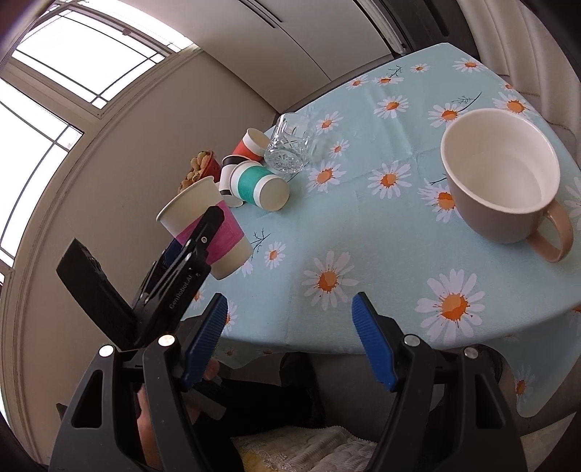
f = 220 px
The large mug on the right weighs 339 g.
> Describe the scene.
A black gripper reaches over a table covered with a light blue cloth printed with daisies. Several cups and a clear glass lie toward the far left of the table, and a large mug with a pale interior sits on the right. A pink and white cup is at the gripper's jaws, with bright windows on the left.
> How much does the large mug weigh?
339 g
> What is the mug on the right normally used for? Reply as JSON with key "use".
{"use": "holding drinks"}
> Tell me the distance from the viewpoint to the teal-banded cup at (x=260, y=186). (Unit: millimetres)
about 313 millimetres
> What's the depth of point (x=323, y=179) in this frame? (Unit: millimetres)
about 311 millimetres
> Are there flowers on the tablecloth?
Yes, the tablecloth has a daisy print.
